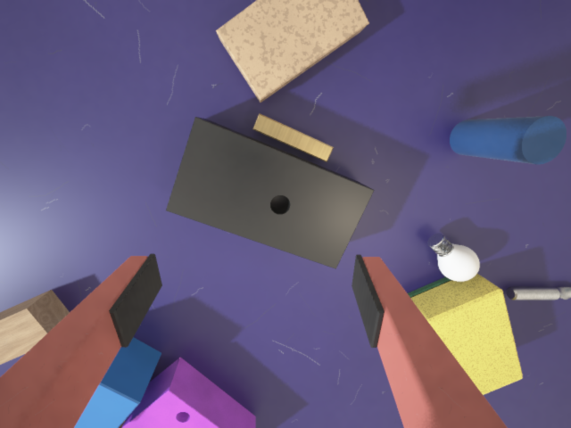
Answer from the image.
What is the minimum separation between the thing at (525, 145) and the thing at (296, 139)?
0.095 m
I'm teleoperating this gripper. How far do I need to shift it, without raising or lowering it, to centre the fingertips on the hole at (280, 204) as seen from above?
0.015 m
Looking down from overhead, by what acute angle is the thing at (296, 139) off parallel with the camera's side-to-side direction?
23°
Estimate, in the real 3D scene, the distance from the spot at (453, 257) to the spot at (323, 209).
0.117 m
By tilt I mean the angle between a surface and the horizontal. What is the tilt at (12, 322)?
1°
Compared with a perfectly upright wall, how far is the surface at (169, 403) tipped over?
90°
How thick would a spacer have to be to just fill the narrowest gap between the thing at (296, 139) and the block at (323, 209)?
0.005 m
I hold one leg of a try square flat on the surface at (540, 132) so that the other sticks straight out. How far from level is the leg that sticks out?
90°
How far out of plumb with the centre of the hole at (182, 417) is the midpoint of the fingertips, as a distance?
0.184 m
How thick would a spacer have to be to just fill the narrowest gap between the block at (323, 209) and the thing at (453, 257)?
0.072 m
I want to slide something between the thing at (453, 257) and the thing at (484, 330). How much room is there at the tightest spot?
0.004 m
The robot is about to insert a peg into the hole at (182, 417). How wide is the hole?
0.011 m
